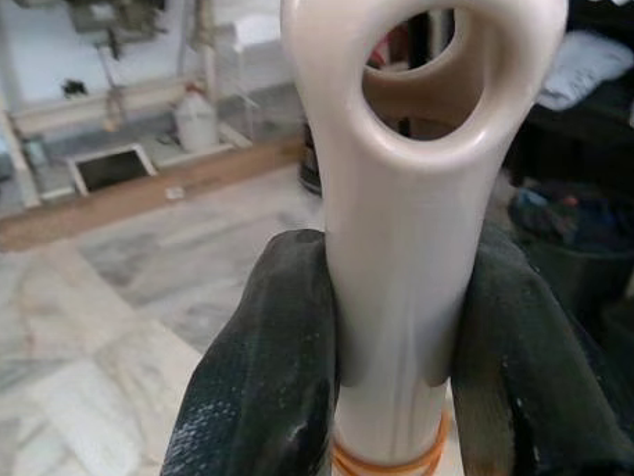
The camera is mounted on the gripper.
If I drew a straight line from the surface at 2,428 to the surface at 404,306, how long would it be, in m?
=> roughly 1.28 metres
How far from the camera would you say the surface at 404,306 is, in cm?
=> roughly 8 centimetres
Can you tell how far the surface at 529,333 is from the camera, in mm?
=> roughly 67 millimetres
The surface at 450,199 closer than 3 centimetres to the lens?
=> no
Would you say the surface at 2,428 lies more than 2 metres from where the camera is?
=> no
